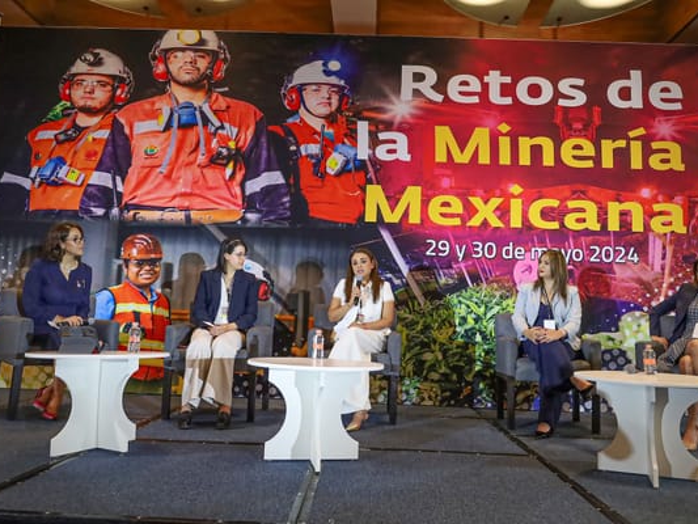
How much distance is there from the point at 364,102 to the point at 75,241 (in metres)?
2.72

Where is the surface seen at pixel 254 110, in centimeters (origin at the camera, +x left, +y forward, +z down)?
(86, 539, -138)

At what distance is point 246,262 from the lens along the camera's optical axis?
5165 mm

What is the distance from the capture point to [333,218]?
5.20 m

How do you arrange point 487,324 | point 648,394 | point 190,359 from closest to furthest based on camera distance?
point 648,394
point 190,359
point 487,324

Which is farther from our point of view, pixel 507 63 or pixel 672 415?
pixel 507 63

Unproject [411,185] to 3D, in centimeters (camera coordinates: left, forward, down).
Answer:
(-56, 523, -68)

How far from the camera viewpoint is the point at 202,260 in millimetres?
5212

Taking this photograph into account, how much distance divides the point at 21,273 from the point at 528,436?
4.40 meters

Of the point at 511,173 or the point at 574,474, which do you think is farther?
the point at 511,173

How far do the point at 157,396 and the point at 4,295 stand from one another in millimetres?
1442

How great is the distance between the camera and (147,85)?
5449 mm

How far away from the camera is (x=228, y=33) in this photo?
548cm

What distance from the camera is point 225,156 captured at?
17.4 feet

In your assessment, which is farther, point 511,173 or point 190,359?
point 511,173

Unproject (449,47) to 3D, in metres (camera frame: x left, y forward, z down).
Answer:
(-0.93, 5.43, -1.98)

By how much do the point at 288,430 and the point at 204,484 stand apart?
599 mm

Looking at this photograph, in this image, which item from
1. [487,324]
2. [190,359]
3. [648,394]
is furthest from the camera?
[487,324]

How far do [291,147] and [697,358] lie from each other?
3550 mm

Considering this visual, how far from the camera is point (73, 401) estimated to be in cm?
300

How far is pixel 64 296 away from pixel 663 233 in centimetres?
483

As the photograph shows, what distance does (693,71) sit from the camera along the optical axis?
17.4 feet

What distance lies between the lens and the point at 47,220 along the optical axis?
5257mm
